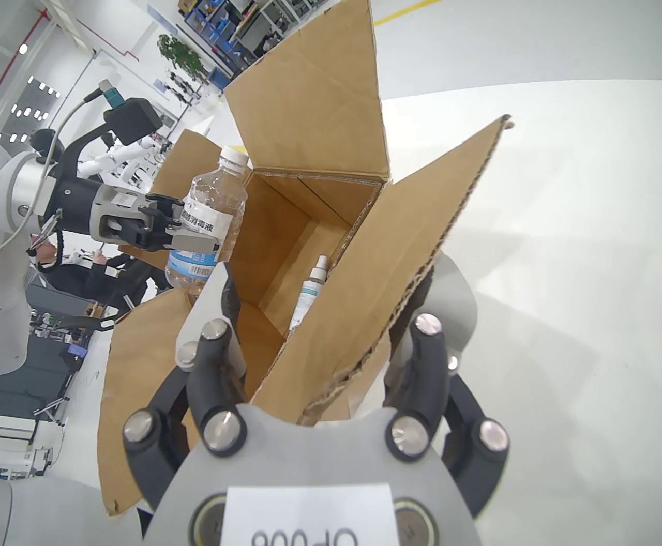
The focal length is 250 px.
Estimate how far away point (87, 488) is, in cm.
35.3
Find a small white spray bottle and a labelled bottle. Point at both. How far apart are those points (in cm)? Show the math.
Small white spray bottle: at (311, 287), depth: about 37.5 cm
Labelled bottle: at (214, 203), depth: about 27.0 cm
Offset across the image: about 14.2 cm
Depth offset = 37.5 - 27.0 = 10.5 cm
Total distance = sqrt(offset across the image^2 + depth offset^2) = sqrt(14.2^2 + 10.5^2) = 17.7 cm
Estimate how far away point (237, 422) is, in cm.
5.6
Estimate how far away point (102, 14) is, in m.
4.52
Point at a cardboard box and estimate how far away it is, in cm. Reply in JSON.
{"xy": [306, 108], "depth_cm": 22.2}
